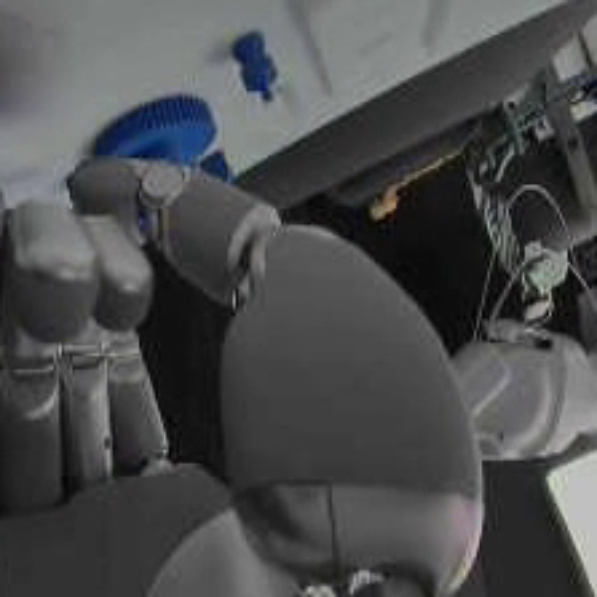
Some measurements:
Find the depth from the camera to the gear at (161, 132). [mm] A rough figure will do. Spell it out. one hundred twenty-eight millimetres
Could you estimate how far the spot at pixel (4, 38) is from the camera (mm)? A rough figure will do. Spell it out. fifty-nine millimetres
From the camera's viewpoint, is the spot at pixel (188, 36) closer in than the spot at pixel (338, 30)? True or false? true
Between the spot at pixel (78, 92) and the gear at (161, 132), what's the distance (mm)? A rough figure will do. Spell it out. thirty-six millimetres
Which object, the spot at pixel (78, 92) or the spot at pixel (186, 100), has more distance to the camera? the spot at pixel (186, 100)
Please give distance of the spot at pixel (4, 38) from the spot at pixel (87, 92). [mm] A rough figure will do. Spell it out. forty-two millimetres
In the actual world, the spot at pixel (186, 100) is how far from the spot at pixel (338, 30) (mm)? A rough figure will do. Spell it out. sixty-seven millimetres
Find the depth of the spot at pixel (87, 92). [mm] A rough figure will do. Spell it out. one hundred millimetres
